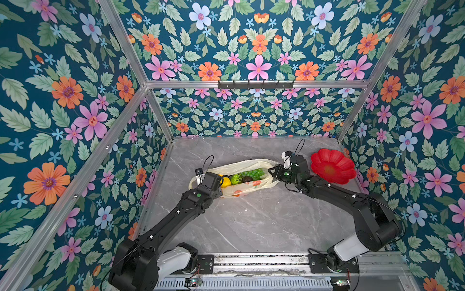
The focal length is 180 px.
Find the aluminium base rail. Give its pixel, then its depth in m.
(287, 272), 0.737 m
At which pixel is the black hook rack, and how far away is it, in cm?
(248, 85), 93.5 cm
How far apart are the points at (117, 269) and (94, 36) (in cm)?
79.1
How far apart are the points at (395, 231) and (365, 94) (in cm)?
78.6
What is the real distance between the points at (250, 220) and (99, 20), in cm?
104.2
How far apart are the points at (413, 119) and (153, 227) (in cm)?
102.2
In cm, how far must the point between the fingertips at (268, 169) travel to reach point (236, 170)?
16.3
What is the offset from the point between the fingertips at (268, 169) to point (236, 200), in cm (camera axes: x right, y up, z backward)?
-16.8, -17.0, -5.2
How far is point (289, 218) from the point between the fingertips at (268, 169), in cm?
26.5
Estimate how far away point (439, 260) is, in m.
0.635
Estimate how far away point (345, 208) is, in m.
0.536
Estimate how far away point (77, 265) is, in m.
0.598
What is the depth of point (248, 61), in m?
0.868
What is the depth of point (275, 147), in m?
1.183
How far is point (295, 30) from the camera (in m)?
0.764
